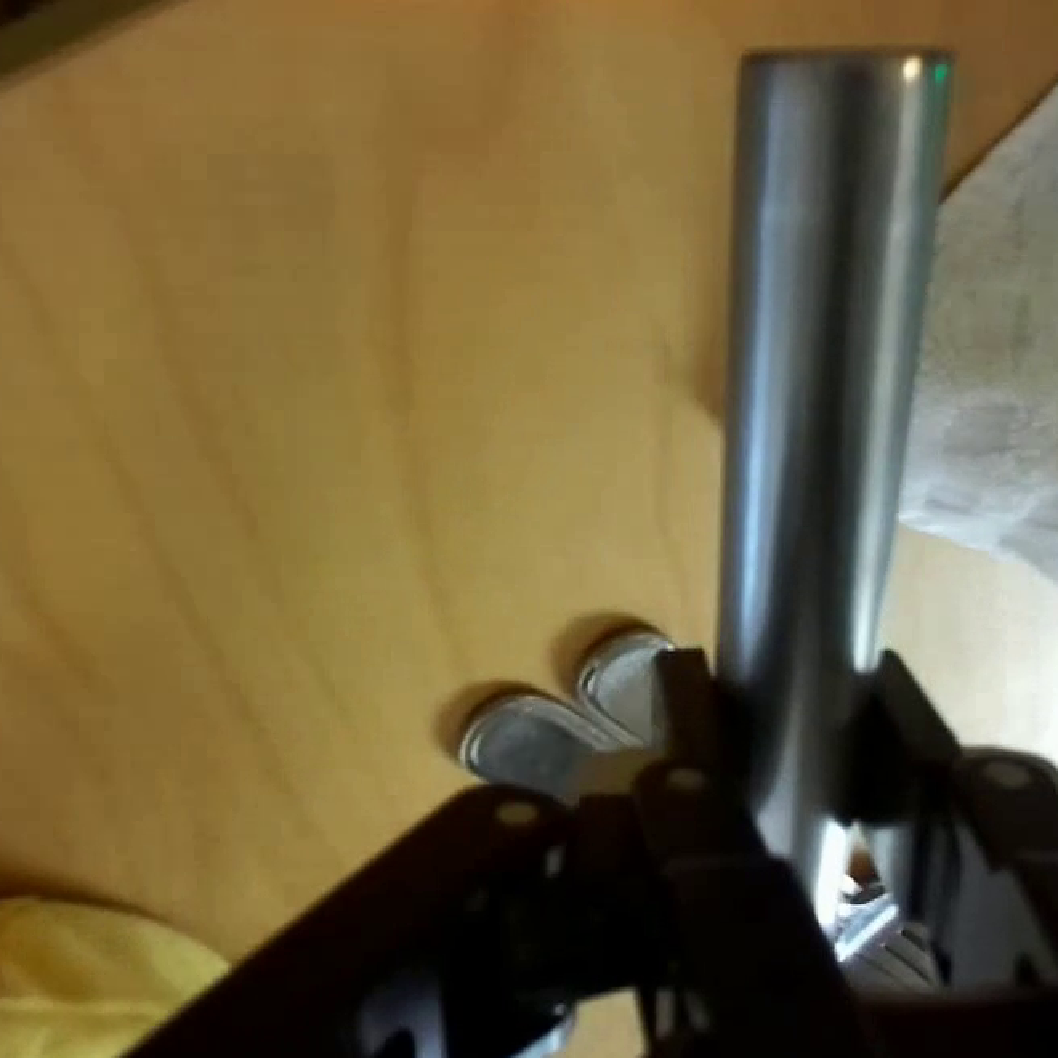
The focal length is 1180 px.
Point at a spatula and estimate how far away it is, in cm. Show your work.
Location: (827, 403)
Edges: (727, 466), (902, 476)
Span in the image = √((902 − 727)² + (476 − 466)²) = 175 px
Physical span ≈ 1.9 cm
Distance = focal length × physical span / span in the image = 1180 × 1.9 / 175 = 12.8 cm
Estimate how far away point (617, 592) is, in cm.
23.6
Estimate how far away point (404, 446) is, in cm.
20.2
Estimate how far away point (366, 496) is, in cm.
20.5
